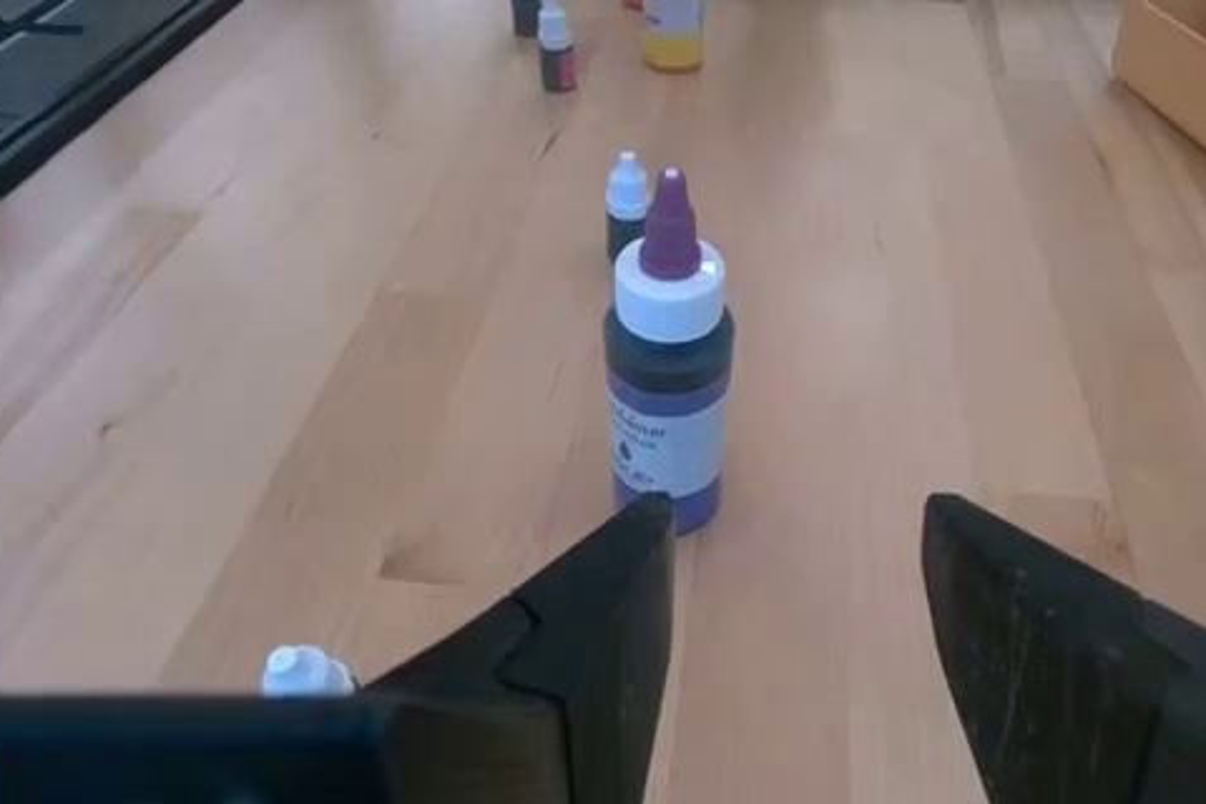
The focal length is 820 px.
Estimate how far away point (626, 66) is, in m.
0.465
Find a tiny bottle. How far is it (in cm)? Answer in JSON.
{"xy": [556, 43], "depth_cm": 42.4}
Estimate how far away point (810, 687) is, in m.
0.222
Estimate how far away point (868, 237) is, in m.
0.364
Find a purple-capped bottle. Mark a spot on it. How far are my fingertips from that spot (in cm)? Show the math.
Where the fingertips would meet: pixel (804, 546), depth ≈ 10.9 cm
Purple-capped bottle: pixel (667, 322), depth ≈ 19.6 cm
Forward = object depth - fingertip depth = 19.6 - 10.9 = 8.7 cm
Right of the fingertips ≈ -2.4 cm
Down from the fingertips ≈ -3.9 cm
Straight-line distance = √(forward² + right² + down²) = √(8.7² + (-2.4)² + (-3.9)²) = 9.8 cm
